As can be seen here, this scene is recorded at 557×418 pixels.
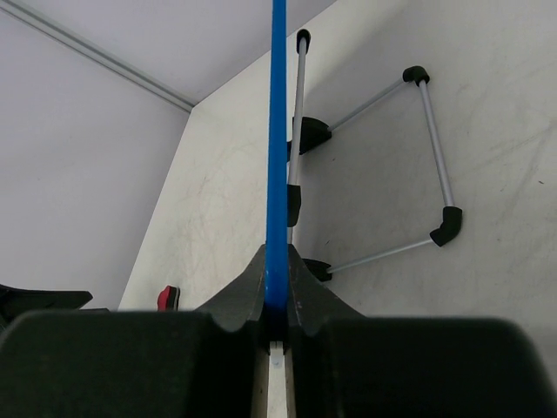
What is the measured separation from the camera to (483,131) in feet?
0.709

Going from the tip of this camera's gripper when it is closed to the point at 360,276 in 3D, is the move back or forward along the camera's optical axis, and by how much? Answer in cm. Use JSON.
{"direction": "forward", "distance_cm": 10.3}

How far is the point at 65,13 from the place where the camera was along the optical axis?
0.661m

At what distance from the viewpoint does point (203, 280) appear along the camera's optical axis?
0.461 m

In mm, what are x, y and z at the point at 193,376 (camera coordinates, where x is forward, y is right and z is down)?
(33, -8, 16)

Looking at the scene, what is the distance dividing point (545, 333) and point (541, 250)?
40 millimetres

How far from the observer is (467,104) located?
232 mm

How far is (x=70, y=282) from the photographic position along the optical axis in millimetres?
744

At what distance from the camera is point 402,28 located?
1.042ft

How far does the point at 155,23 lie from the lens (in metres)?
0.615

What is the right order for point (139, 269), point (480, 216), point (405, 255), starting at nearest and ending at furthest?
point (480, 216) < point (405, 255) < point (139, 269)

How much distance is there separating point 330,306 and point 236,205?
0.390 meters

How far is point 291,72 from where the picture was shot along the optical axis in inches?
18.22

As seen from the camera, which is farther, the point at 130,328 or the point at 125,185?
the point at 125,185

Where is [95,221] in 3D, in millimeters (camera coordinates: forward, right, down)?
(774, -423, 18)

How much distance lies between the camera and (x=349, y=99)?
1.126 feet

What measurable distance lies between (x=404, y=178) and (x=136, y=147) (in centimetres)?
74.0

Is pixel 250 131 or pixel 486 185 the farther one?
pixel 250 131

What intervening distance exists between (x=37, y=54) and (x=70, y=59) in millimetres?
60

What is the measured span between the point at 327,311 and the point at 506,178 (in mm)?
172

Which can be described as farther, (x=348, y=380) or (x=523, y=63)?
(x=523, y=63)

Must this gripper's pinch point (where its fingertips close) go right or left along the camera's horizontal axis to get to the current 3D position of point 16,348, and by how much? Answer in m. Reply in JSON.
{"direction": "left", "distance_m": 0.023}

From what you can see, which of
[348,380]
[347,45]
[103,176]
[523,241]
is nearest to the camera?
[348,380]

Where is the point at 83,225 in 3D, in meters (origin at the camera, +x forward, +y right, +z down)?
(0.761, -0.441, 0.026)

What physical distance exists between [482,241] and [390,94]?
16.1cm

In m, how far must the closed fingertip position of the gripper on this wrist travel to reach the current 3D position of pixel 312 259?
0.156

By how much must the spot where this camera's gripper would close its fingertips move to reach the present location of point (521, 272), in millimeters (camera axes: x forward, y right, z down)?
(23, 126, 12)
